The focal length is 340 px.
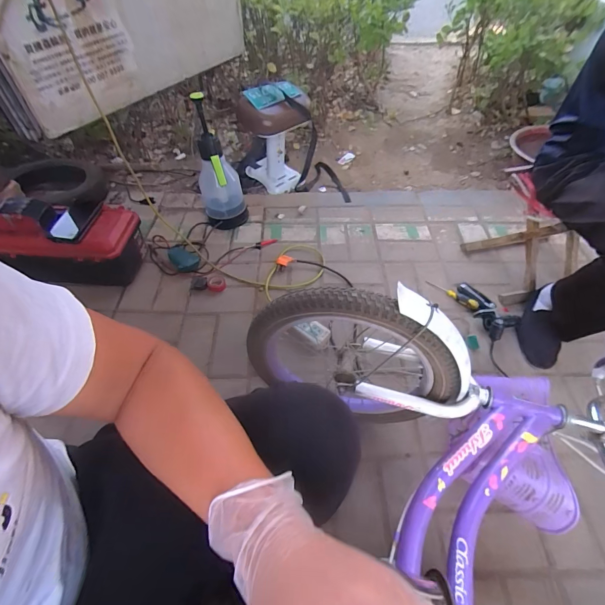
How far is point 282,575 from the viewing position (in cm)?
18.4

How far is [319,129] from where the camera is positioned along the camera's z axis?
5.403 feet

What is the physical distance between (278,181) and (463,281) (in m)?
0.798

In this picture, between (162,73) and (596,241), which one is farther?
(162,73)

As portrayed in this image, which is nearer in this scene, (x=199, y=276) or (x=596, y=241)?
(x=596, y=241)

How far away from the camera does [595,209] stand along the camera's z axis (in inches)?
26.71

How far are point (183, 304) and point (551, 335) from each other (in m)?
0.994

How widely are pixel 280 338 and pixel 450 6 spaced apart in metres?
1.766

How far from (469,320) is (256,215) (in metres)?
0.793

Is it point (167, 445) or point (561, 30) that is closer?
point (167, 445)

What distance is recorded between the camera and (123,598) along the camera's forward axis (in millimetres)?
320

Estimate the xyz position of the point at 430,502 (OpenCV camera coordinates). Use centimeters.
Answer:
(19.2, 30.0, 51.7)

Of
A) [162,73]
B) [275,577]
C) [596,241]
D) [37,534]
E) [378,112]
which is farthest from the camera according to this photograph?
[378,112]

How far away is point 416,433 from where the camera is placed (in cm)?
78.0

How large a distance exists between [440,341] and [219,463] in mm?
377

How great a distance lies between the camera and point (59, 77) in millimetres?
886

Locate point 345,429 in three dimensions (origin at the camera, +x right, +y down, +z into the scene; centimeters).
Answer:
(4.0, 11.9, 32.2)

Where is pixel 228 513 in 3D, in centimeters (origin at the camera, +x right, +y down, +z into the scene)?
(-4.8, 13.8, 22.6)

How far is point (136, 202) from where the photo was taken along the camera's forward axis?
1306 millimetres

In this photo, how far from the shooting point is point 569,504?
0.575 m

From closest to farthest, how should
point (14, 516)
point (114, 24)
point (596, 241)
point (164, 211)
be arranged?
point (14, 516)
point (596, 241)
point (114, 24)
point (164, 211)

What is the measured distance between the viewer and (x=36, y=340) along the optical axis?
22.7 cm

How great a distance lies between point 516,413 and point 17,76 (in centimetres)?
131.3
